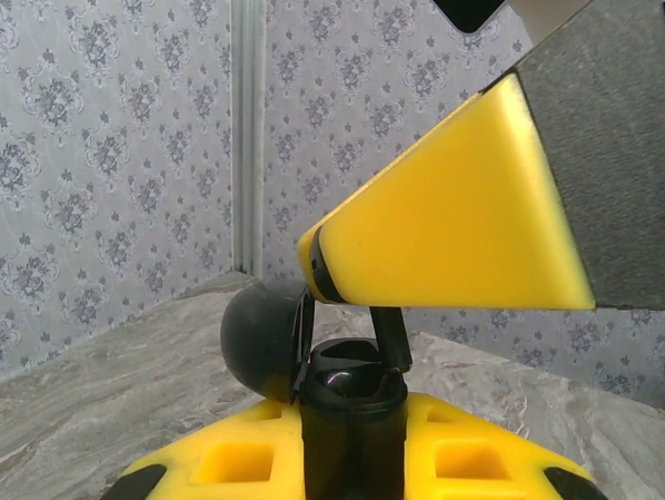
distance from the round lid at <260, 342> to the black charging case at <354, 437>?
It's about 2.2 centimetres.
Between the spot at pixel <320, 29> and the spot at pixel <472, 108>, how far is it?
Close to 69.1 centimetres.
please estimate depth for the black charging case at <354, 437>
Around 7.2 centimetres.
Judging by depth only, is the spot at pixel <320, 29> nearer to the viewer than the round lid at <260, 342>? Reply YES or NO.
NO.
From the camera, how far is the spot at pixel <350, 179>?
Close to 72.0 centimetres.
